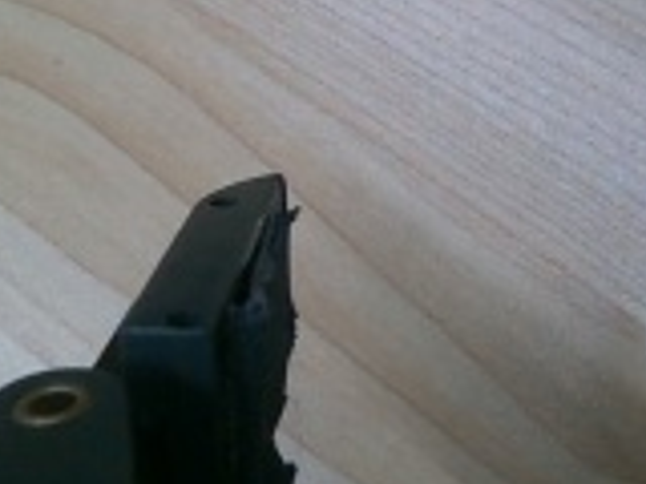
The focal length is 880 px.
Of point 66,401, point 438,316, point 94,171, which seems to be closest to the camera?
point 66,401

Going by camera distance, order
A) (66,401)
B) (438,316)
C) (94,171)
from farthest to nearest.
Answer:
(94,171)
(438,316)
(66,401)

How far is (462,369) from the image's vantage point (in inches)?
5.04

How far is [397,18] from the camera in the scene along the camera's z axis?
0.147 metres

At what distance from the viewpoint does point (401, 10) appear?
5.80 inches

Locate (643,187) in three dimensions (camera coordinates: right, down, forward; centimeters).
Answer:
(4.9, -0.8, 12.9)

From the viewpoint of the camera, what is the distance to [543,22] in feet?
0.462

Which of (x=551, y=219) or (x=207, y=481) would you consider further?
(x=551, y=219)

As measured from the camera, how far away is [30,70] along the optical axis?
0.160 m

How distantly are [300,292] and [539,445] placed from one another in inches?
1.65

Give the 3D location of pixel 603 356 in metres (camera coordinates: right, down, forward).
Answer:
(0.040, 0.016, 0.124)

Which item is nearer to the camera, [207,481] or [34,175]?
[207,481]

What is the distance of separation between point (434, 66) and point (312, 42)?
22 millimetres

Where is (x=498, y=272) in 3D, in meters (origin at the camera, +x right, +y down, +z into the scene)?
(0.027, 0.004, 0.131)

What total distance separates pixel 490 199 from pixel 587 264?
0.058 feet

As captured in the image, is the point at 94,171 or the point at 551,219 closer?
the point at 551,219

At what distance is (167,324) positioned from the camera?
0.233ft

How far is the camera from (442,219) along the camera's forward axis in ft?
0.444

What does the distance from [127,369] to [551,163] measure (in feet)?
0.274

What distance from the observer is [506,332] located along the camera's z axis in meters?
0.128

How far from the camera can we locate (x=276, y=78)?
0.149 metres

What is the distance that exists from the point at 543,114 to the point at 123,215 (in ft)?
0.230

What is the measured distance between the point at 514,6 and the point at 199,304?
0.303ft
